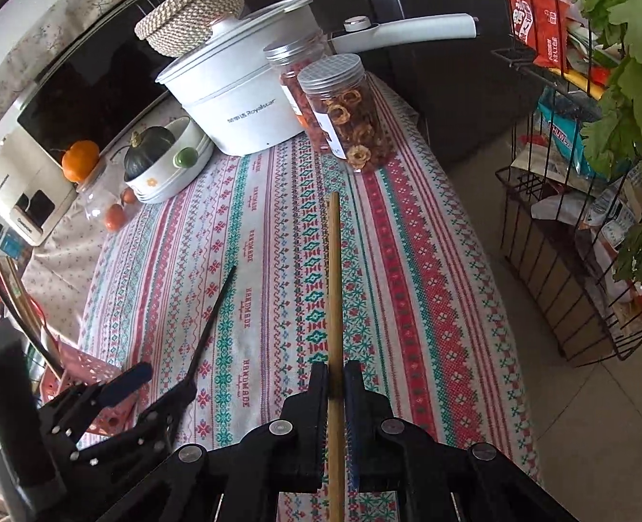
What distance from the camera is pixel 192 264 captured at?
0.329m

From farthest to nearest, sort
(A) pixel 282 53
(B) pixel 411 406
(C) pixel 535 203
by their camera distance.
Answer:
(C) pixel 535 203, (A) pixel 282 53, (B) pixel 411 406

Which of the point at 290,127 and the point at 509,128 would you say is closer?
the point at 290,127

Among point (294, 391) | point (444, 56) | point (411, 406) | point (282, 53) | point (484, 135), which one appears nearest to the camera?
point (411, 406)

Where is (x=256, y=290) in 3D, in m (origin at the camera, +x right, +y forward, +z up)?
(-0.060, 0.270, -0.027)

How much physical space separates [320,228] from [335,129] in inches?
3.77

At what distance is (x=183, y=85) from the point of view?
0.939 ft

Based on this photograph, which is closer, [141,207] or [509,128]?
[141,207]

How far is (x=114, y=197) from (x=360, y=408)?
1.948 feet

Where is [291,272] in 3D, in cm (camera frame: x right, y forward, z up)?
(-2.7, 26.5, -1.0)

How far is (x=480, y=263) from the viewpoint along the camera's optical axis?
0.203 metres

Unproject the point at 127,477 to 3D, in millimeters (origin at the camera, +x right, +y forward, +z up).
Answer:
(-104, 97, -107)

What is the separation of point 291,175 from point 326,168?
4.3cm

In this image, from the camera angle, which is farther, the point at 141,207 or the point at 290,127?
the point at 141,207

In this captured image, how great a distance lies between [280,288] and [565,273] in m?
0.331

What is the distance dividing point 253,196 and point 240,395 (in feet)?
0.754

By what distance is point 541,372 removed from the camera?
1.181 ft

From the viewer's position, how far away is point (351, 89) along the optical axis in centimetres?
22.1

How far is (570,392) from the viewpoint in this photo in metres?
0.321

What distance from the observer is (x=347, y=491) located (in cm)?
14.7

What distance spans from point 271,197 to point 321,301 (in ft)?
0.502

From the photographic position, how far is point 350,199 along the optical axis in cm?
28.5

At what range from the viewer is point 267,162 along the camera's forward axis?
376 mm
